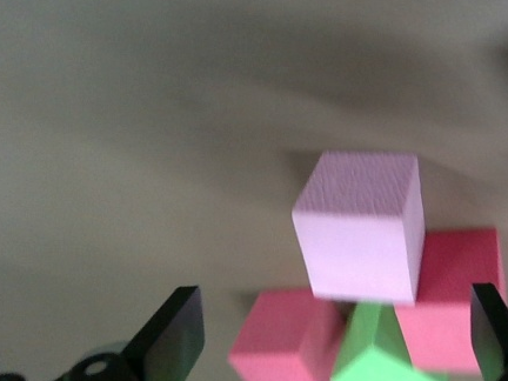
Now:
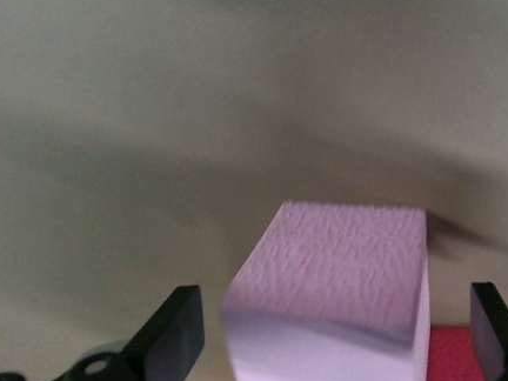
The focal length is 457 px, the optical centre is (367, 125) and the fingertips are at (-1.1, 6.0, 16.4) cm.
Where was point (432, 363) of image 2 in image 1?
[425, 250]
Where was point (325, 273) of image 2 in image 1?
[353, 193]
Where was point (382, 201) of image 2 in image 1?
[387, 150]
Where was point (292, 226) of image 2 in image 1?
[330, 167]
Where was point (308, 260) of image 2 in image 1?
[342, 186]
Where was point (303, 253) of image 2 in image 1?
[339, 182]
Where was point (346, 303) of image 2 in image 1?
[365, 209]
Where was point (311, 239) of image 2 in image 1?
[343, 174]
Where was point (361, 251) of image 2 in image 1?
[375, 180]
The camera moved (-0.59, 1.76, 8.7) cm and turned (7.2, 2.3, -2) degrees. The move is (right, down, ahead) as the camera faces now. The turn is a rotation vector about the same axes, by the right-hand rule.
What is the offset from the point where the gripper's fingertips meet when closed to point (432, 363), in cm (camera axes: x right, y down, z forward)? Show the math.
Same point in image 1: (425, 250)
Lens distortion: small
With the camera's turn undone = (425, 250) rotated by (-7.2, -2.3, 2) degrees = (403, 315)
Shift in y = 315 − 363 = -48 px
Pixels from centre = 315 − 125 = 190 px
Depth = (focal length × move down − pixels from centre × move ahead) / shift = (457 × 1.76 − 190 × 8.7) / (-48) = (804.32 − 1653) / (-48) = -848.68 / (-48) = 17.7 cm
Right of the camera = (x − centre x) × depth / focal length = (432 − 367) × 17.7 / 457 = 2.5 cm
Down from the camera = (y − centre y) × depth / focal length = (363 − 125) × 17.7 / 457 = 9.2 cm
From the fingertips = (right, down, depth) − fingertips = (2.5, 9.2, 17.7) − (-1.1, 6.0, 16.4) = (3.6, 3.2, 1.3) cm
If I closed now, would that point be between the fingertips? no
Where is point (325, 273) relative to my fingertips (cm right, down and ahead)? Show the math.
Same point in image 1: (353, 193)
Lens distortion: small
With the camera's turn undone = (353, 193) rotated by (-7.2, -2.3, 2) degrees = (330, 252)
Shift in y = 252 − 273 = -21 px
Pixels from centre = 252 − 125 = 127 px
Depth = (focal length × move down − pixels from centre × move ahead) / shift = (457 × 1.76 − 127 × 8.7) / (-21) = (804.32 − 1104.9) / (-21) = -300.58 / (-21) = 14.3 cm
Right of the camera = (x − centre x) × depth / focal length = (325 − 367) × 14.3 / 457 = -1.3 cm
Down from the camera = (y − centre y) × depth / focal length = (273 − 125) × 14.3 / 457 = 4.6 cm
From the fingertips = (right, down, depth) − fingertips = (-1.3, 4.6, 14.3) − (-1.1, 6.0, 16.4) = (-0.2, -1.4, -2.1) cm
If I closed now, would that point be between the fingertips? maybe
